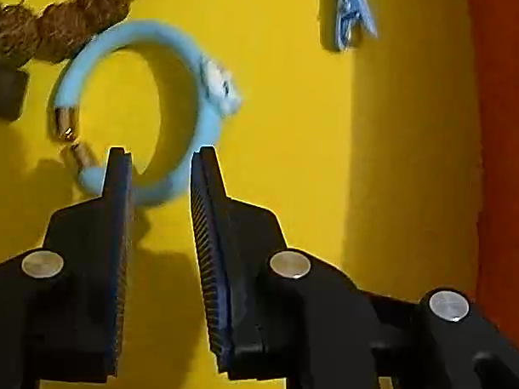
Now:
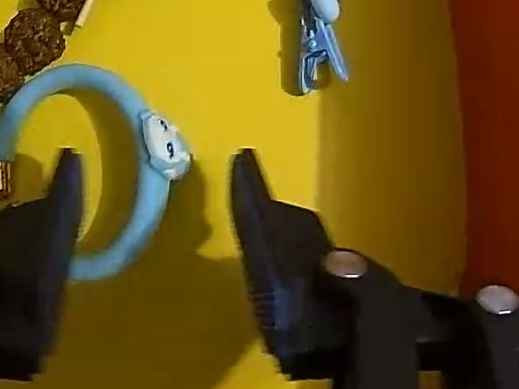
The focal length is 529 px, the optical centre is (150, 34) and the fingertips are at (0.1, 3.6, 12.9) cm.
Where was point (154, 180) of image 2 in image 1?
[212, 114]
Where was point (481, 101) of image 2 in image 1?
[492, 56]
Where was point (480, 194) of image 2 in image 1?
[493, 140]
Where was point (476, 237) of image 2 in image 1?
[491, 185]
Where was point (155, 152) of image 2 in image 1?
[213, 90]
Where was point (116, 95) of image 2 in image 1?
[176, 45]
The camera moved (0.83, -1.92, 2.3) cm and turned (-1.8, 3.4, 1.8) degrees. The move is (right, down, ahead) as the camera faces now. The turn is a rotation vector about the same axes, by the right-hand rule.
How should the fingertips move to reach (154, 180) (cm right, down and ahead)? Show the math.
Same point in image 1: (212, 114)
Lens distortion: small
With the camera's turn undone = (212, 114) rotated by (1.8, -3.4, -1.8) degrees = (182, 95)
Disparity in y = 95 − 180 = -85 px
Pixels from centre = 95 − 34 = 61 px
Depth = (focal length × move down − pixels from centre × move ahead) / disparity = (529 × (-1.92) − 61 × 2.3) / (-85) = (-1015.68 − 140.3) / (-85) = -1155.98 / (-85) = 13.6 cm
Right of the camera = (x − centre x) × depth / focal length = (154 − 150) × 13.6 / 529 = 0.1 cm
Down from the camera = (y − centre y) × depth / focal length = (180 − 34) × 13.6 / 529 = 3.8 cm
Offset = (right, down, depth) − fingertips = (0.1, 3.8, 13.6) − (0.1, 3.6, 12.9) = (0.0, 0.2, 0.7) cm
Would the fingertips close on that exact spot? maybe
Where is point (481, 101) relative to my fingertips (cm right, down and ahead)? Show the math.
Same point in image 1: (492, 56)
Lens distortion: too large to triangulate
Depth ≈ 11.8 cm
Right of the camera ≈ 8.7 cm
Down from the camera ≈ 1.8 cm
Offset = (right, down, depth) − fingertips = (8.7, 1.8, 11.8) − (0.1, 3.6, 12.9) = (8.6, -1.8, -1.1) cm
Would the fingertips close on that exact spot? no
